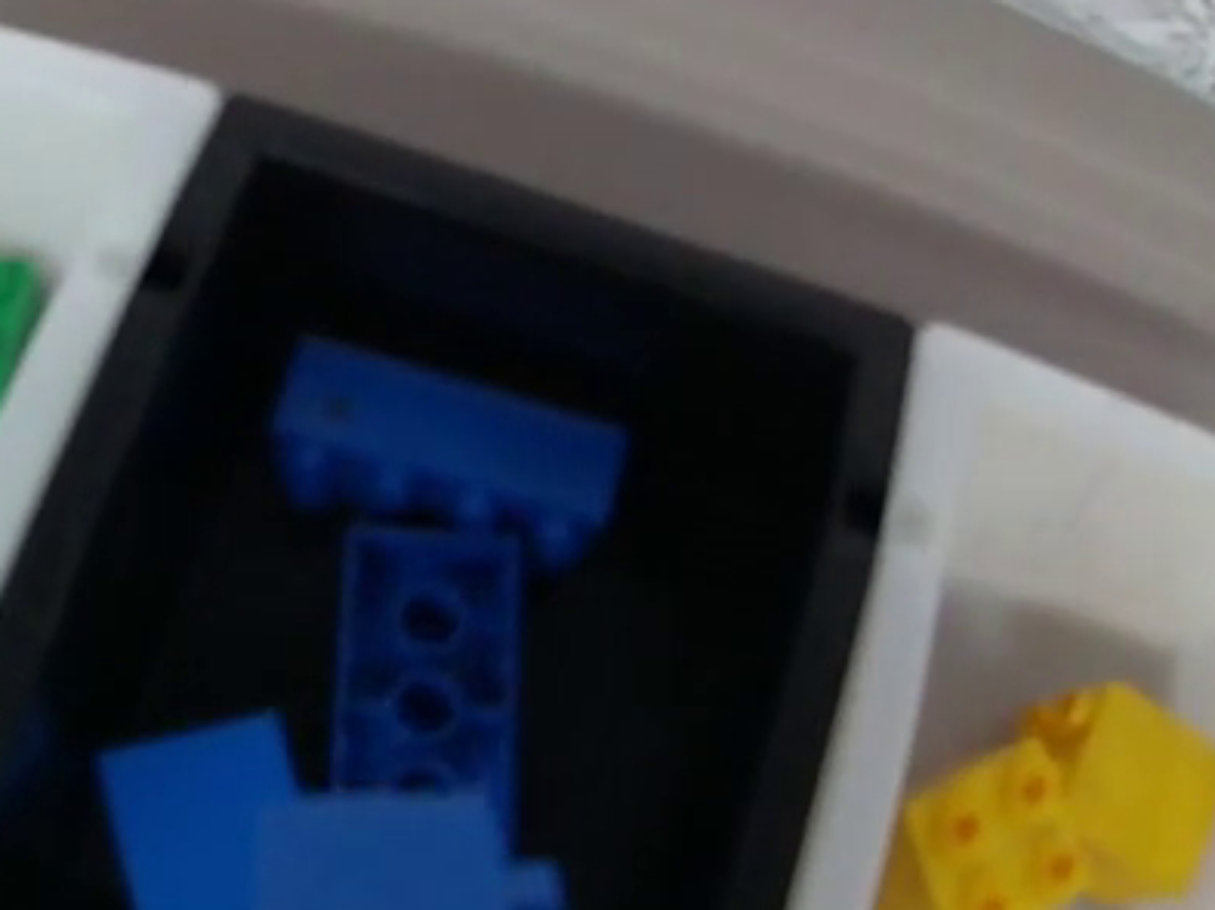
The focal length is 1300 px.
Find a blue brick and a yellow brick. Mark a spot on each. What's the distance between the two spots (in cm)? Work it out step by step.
Blue brick: at (377, 436), depth ≈ 23.2 cm
Yellow brick: at (1148, 781), depth ≈ 21.4 cm
Gap in the image plane ≈ 16.6 cm
Depth gap = 23.2 - 21.4 = 1.8 cm
Straight-line distance = √(gap in the image plane² + depth gap²) = √(16.6² + 1.8²) = 16.7 cm
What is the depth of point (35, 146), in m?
0.22
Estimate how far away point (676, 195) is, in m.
0.30
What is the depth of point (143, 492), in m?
0.20
